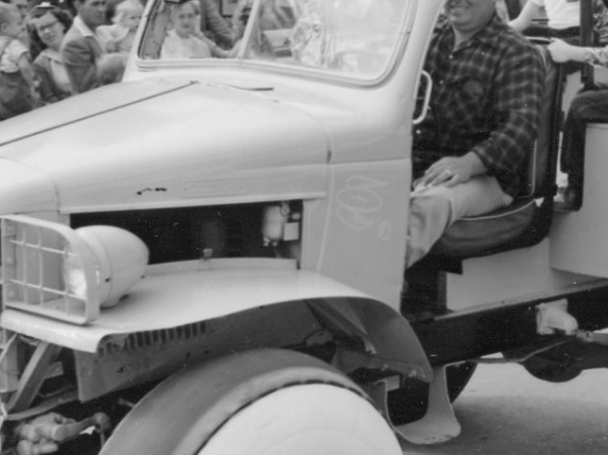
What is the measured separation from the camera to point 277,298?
4434 mm

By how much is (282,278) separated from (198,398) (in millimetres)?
562

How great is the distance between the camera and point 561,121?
5.84 meters

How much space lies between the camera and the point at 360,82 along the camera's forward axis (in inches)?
205

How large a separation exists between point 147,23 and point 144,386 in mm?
1617

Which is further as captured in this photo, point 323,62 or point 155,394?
point 323,62

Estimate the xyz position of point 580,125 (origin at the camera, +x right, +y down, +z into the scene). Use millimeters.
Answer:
(937, -348, 5656)

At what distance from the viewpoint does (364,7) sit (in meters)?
5.35

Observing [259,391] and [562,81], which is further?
[562,81]

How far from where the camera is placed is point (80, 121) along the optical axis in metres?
4.96

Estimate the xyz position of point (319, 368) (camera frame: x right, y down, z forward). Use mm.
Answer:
(40, 371, 4432)

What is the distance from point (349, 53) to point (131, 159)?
1013 millimetres

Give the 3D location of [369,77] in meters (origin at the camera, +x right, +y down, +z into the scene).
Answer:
(0.20, -0.47, 5.20)

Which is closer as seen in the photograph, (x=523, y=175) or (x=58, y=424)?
(x=58, y=424)

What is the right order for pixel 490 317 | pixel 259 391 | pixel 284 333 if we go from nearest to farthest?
1. pixel 259 391
2. pixel 284 333
3. pixel 490 317

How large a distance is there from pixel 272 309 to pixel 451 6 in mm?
1481

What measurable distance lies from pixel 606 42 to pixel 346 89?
5.18ft

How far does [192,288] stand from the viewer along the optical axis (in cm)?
447

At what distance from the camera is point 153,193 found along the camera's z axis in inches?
180

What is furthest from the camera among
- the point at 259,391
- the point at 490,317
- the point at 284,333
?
the point at 490,317

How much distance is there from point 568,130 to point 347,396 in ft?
5.55

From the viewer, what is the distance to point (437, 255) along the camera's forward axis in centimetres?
552

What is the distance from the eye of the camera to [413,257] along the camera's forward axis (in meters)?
5.25
